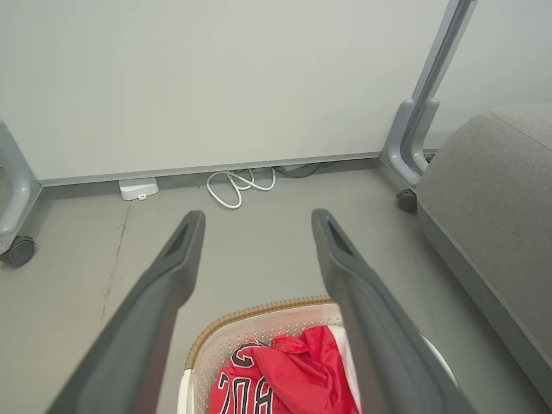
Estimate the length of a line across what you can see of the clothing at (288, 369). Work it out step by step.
Actual size ≈ 16.3 cm
Opposite edges: (221, 369), (344, 369)
Size in the image = 344 − 221 = 123 px
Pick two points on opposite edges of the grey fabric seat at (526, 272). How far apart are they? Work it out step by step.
Actual size ≈ 43.7 cm
Opposite edges: (526, 105), (526, 372)
Size in the image = 372 − 105 = 267 px
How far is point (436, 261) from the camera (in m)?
0.640
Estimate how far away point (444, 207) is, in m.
0.542
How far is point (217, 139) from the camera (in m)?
0.685
